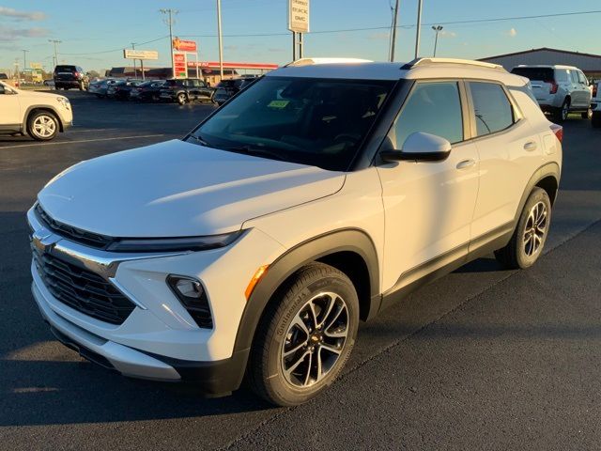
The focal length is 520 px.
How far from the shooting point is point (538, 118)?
475cm

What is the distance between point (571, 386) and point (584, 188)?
257 inches

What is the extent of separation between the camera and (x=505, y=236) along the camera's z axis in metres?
4.39

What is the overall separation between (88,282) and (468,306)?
2.92 metres

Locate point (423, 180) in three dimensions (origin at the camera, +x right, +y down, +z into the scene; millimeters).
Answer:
(757, -276, 3223)

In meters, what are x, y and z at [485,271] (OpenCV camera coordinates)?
(1.74, 0.43, 4.90)

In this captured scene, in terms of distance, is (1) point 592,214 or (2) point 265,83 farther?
(1) point 592,214

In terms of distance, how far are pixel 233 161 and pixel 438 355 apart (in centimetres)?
183

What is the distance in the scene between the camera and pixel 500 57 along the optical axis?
7650 centimetres

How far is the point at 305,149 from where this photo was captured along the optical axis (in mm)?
3207

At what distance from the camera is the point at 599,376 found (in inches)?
126

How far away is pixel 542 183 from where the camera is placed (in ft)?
16.2

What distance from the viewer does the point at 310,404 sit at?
2.90 meters

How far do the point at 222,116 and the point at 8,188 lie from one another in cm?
542

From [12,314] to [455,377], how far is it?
10.3 feet

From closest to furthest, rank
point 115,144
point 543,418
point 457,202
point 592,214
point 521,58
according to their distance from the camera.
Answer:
point 543,418 < point 457,202 < point 592,214 < point 115,144 < point 521,58

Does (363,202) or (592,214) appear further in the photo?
(592,214)

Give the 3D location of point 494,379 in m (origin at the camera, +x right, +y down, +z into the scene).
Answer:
(1.18, 0.93, 3.17)

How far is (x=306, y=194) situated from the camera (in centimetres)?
263

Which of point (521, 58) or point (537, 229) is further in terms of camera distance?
point (521, 58)

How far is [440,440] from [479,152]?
2.05 meters

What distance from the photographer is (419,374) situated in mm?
3207

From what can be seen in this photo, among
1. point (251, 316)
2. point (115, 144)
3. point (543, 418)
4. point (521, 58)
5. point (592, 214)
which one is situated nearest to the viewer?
point (251, 316)
